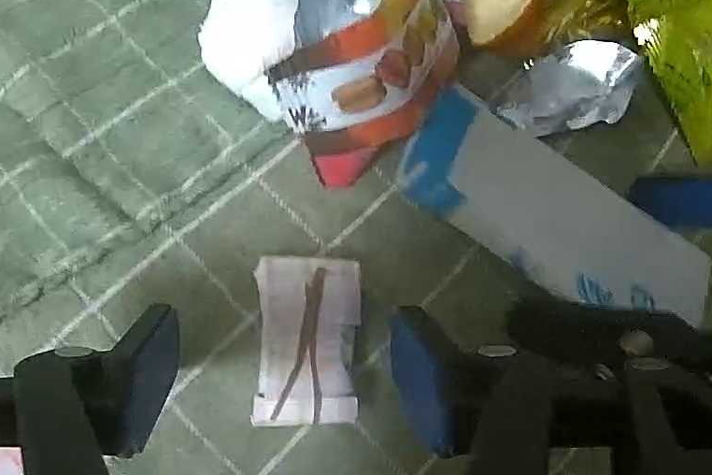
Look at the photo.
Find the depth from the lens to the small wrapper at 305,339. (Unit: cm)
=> 18.1 cm.
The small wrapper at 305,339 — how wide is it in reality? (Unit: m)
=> 0.026 m.
